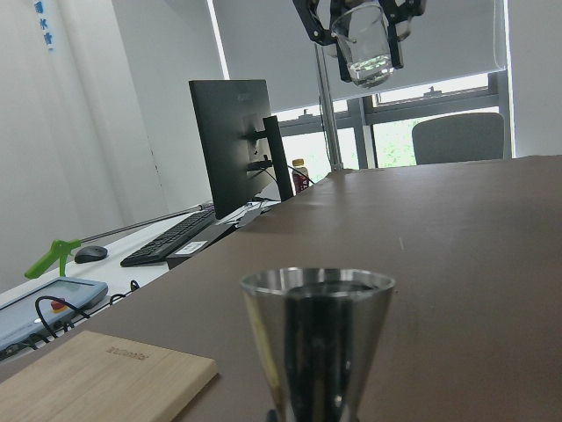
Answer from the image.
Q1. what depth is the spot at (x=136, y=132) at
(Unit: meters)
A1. Approx. 2.356 meters

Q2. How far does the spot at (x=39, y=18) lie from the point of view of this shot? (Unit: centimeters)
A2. Approx. 223.1 centimeters

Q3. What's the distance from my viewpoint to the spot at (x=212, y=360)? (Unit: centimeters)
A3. Approx. 44.2 centimeters

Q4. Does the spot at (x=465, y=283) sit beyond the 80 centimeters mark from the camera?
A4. No

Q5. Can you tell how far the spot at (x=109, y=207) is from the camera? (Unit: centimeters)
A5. Approx. 258.1 centimeters

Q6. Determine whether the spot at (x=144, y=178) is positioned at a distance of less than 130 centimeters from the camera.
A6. No

